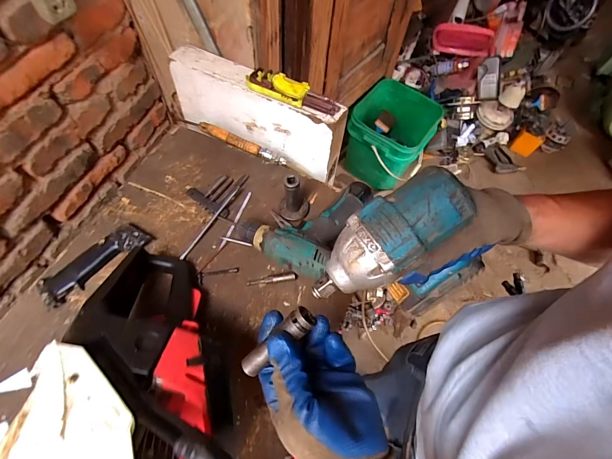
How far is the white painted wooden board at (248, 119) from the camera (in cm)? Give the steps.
Edge pixels: (169, 68), (342, 140)
Actual span ~ 37.6 cm
Span in pixels = sqrt((342 - 169)**2 + (140 - 68)**2) = 187 px
Focal length ~ 340 px
Distance = focal length * actual span / span in pixels = 340 * 37.6 / 187 = 68.4 cm
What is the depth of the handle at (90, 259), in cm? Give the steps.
Edge pixels: (43, 298), (143, 229)
Actual span ~ 20.0 cm
Span in pixels = sqrt((143 - 43)**2 + (298 - 229)**2) = 121 px
Distance = focal length * actual span / span in pixels = 340 * 20.0 / 121 = 56.2 cm
